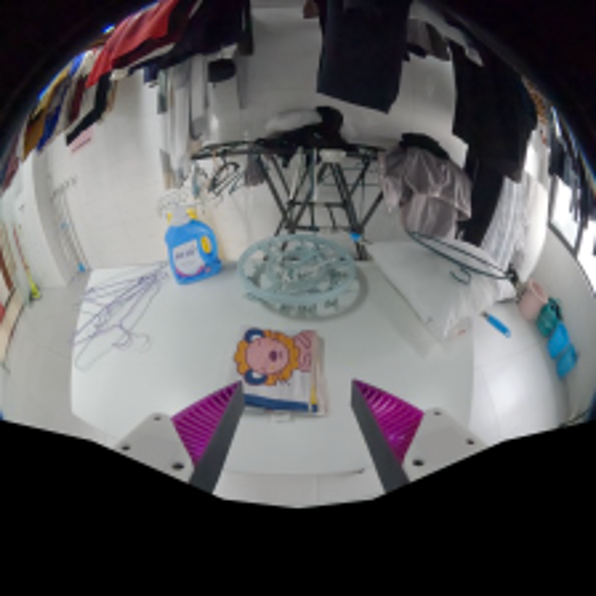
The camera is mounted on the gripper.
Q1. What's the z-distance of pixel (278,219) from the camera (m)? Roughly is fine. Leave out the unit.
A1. 1.79

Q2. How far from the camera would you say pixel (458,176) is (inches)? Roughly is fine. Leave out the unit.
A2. 36

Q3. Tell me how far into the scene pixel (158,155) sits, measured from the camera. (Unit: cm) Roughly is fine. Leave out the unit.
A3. 127

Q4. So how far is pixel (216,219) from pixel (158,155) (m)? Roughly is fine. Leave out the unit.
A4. 0.77

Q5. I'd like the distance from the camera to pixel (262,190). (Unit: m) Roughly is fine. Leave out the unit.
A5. 1.62

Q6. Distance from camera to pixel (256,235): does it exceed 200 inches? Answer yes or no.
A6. No.

